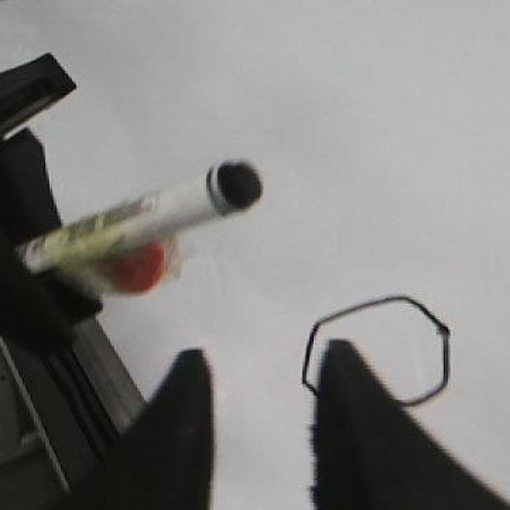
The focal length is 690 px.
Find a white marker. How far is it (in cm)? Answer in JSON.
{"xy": [137, 222], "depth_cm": 21.5}
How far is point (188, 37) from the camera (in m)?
0.503
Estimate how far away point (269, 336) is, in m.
0.363
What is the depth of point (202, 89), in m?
0.471
